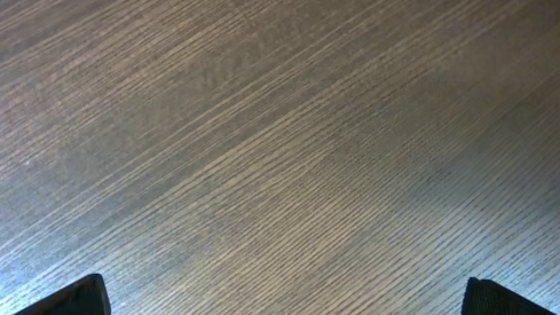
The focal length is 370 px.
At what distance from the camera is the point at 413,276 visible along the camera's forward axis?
223 mm

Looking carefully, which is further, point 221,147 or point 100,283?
point 221,147

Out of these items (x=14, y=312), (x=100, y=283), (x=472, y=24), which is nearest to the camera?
(x=100, y=283)

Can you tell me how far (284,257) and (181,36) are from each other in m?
0.15

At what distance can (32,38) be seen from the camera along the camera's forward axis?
0.785 feet

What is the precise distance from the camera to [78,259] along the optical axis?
0.735 feet

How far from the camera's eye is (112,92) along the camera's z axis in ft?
0.77

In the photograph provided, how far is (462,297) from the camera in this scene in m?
0.22

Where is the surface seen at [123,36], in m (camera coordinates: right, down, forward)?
(-0.100, -0.077, 0.240)

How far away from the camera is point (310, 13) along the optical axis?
24.4 centimetres

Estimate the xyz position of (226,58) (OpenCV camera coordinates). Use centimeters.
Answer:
(-3.4, -6.3, 23.9)

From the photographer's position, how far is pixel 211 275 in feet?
0.73

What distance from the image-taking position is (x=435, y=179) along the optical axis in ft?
0.76

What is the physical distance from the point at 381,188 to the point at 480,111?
0.274 feet

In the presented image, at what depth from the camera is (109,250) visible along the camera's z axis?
225mm

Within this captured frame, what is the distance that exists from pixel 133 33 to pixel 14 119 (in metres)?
0.09

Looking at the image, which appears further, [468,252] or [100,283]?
[468,252]

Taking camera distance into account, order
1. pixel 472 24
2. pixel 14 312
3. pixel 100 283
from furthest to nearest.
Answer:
pixel 472 24, pixel 14 312, pixel 100 283

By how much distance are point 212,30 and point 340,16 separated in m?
0.08

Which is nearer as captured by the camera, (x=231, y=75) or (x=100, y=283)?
(x=100, y=283)

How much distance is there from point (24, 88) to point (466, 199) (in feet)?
0.94

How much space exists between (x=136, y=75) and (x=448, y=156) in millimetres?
204

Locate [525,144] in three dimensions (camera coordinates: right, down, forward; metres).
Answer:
(0.160, -0.008, 0.234)
